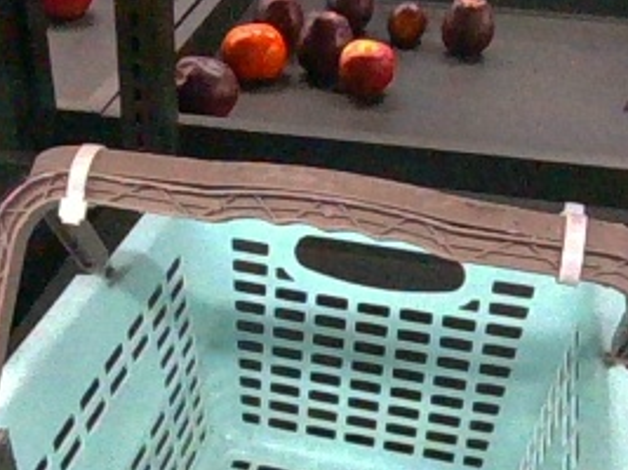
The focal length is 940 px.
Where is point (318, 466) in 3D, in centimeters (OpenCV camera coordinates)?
(0.3, 16.1, 65.0)

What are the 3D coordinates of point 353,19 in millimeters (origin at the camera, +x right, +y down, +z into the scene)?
(60, -323, 1419)

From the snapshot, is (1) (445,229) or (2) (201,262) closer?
(1) (445,229)

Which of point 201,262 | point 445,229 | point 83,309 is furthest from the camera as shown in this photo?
point 201,262

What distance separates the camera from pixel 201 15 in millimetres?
1292

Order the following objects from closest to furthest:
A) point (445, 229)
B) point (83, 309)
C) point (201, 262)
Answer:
point (445, 229) → point (83, 309) → point (201, 262)

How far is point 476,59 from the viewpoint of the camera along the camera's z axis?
138.7 cm

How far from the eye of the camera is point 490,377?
0.604 meters

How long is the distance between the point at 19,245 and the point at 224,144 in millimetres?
597

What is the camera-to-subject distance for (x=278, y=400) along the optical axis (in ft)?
2.124

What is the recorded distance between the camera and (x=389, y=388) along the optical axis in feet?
2.049

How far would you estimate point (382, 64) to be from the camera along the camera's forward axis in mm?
1216

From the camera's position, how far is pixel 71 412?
1.531 feet

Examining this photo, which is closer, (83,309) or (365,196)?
(365,196)

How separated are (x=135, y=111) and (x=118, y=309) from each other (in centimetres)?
42.6

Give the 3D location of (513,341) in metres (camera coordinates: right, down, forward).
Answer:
(0.126, 0.067, 0.590)

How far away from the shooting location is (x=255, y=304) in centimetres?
61.7

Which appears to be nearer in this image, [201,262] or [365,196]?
[365,196]

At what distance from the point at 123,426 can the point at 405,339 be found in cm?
18.9

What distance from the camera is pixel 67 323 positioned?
0.464m

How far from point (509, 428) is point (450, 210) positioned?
291 mm

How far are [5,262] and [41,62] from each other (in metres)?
0.604

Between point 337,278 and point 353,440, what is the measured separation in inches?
5.00
